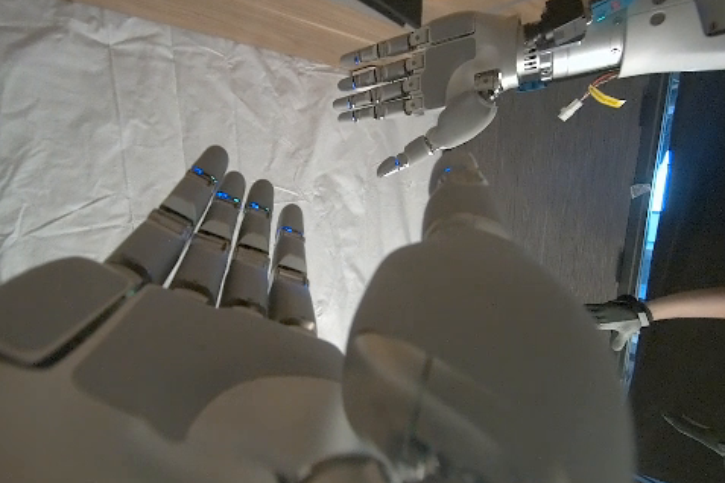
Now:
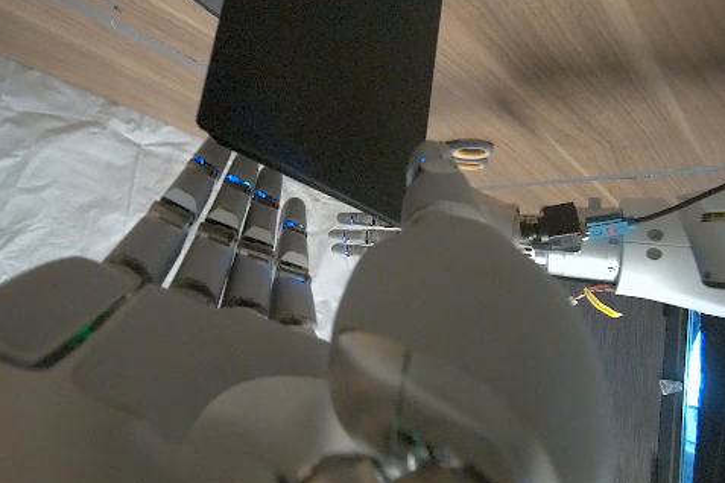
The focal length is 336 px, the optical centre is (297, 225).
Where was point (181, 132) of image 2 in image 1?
[147, 22]
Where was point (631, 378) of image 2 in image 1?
[606, 191]
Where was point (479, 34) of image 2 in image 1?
out of view
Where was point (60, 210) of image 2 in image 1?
[52, 130]
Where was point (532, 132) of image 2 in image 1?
out of view
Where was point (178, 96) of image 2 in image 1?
out of view
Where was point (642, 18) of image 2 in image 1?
out of view
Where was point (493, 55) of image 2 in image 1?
out of view
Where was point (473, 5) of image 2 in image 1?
out of view
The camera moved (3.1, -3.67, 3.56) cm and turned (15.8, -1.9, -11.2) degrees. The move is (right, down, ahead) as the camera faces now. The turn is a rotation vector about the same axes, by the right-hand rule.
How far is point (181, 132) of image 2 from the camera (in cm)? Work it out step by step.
Same point in image 1: (147, 22)
Lens distortion: small, but non-square pixels can throw off triangulation
Depth by eye ≈ 67.5 cm
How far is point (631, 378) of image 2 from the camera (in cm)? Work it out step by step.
Same point in image 1: (606, 191)
Lens distortion: small, but non-square pixels can throw off triangulation
Depth by eye ≈ 133.5 cm
